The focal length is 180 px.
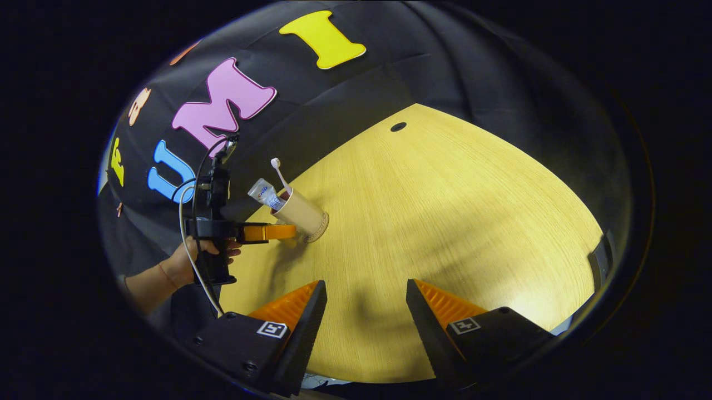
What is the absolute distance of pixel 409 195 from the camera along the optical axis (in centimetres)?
29.6

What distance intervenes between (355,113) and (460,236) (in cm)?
55.5

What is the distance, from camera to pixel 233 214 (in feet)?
2.488

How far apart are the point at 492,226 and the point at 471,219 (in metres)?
0.032

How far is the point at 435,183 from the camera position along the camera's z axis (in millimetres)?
277

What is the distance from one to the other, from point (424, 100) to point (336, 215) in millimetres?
568

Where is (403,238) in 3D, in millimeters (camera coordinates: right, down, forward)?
(66, 55, 252)

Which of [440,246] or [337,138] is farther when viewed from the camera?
[337,138]

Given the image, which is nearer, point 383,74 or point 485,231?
point 485,231

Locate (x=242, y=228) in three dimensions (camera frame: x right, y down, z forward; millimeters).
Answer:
(-188, 42, 248)

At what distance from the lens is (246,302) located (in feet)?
1.295

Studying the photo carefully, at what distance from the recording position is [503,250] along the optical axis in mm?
148

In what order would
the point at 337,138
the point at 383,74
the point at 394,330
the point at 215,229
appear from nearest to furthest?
1. the point at 394,330
2. the point at 215,229
3. the point at 383,74
4. the point at 337,138

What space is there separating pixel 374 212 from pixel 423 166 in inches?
5.38

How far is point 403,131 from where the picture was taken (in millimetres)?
451

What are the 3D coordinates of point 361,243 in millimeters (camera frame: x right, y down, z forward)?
(7, 73, 294)

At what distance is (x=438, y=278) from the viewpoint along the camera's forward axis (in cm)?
18.1

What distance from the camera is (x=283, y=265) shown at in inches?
15.22

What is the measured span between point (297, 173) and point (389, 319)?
669 millimetres

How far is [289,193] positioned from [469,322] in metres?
0.367

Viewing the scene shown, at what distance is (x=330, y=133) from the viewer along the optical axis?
591mm

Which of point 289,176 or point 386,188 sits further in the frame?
point 289,176

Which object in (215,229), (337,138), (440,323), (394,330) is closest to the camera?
(440,323)
